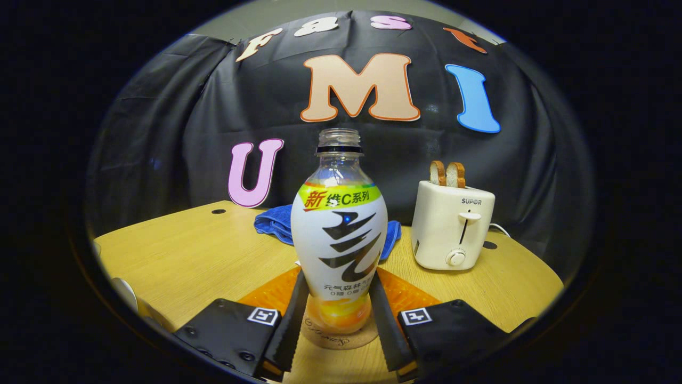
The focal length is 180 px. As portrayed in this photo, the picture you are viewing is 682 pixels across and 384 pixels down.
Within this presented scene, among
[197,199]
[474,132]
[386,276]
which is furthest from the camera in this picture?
[197,199]

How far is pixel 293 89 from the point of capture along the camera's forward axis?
41.7cm

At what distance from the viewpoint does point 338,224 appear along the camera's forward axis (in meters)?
0.075

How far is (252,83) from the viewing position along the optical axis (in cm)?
45.9

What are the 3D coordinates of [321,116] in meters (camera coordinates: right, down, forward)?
(-0.057, -0.248, 0.414)

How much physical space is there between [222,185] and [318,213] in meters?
0.759

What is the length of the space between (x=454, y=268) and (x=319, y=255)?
224mm

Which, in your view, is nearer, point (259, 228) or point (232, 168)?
point (259, 228)

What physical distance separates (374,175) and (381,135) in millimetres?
117

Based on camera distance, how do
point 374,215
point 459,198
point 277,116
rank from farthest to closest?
point 277,116 > point 459,198 > point 374,215

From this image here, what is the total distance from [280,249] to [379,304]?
0.749 ft

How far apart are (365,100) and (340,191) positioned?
0.397 m

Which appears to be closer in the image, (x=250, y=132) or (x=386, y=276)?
(x=386, y=276)

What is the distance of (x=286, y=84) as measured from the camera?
41.8 cm

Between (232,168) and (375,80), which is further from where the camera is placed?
(232,168)

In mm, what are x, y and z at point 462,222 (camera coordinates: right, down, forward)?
(154, 38, 177)

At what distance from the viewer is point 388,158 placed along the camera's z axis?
0.398 metres

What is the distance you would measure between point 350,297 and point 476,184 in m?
0.436

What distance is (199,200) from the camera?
2.016ft

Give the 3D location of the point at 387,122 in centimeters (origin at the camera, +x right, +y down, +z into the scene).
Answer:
(11.2, -20.5, 37.0)

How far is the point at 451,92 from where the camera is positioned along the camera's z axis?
0.966 ft

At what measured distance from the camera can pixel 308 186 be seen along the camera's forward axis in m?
0.082

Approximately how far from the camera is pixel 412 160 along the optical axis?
380 millimetres
